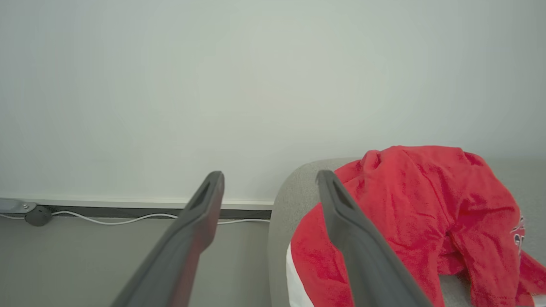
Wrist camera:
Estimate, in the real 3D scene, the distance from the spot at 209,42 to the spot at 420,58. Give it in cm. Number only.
39.1
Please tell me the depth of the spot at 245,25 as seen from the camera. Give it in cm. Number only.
41.7
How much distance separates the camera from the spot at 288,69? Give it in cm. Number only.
46.3
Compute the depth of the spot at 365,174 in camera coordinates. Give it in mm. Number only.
248
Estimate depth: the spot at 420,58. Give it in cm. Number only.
45.8
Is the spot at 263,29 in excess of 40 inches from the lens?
No
